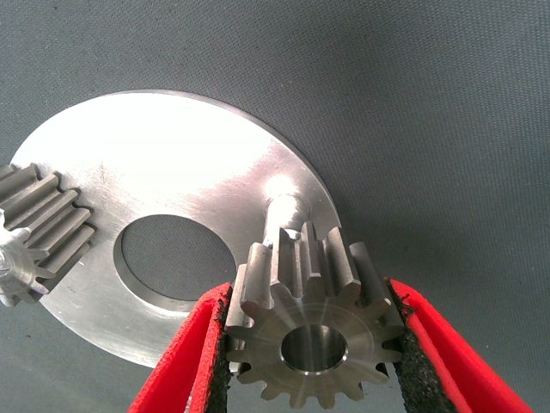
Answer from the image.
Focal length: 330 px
How far is the carrier pin at <281, 214> from where the picture was taken?
10.9 cm
Estimate the distance between the camera and the toothed gear at <34, 228>.
9.8 cm
Q: distance between the toothed gear at <34, 228> and the carrier pin at <281, 214>?
7.5 cm
Looking at this photo, what's the depth of the point at <503, 20>?
9.5 cm
Can you tell me which is farther away, the point at <424, 243> or the point at <121, 18>?
the point at <424, 243>
